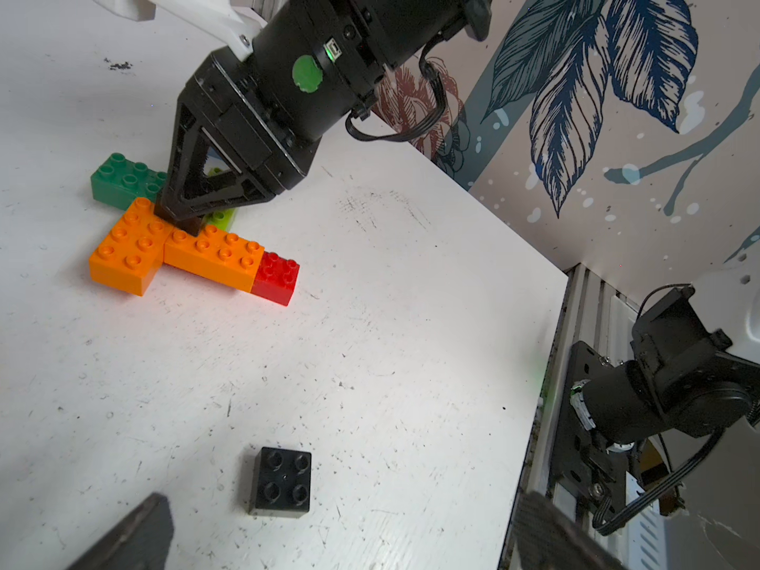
| the outer orange brick at 126,261 longest visible dimension | 0.05 meters |
| estimated width of the black square at 280,497 | 0.03 meters |
| Euclidean the black square at 280,497–the outer orange brick at 126,261 | 0.16 meters |
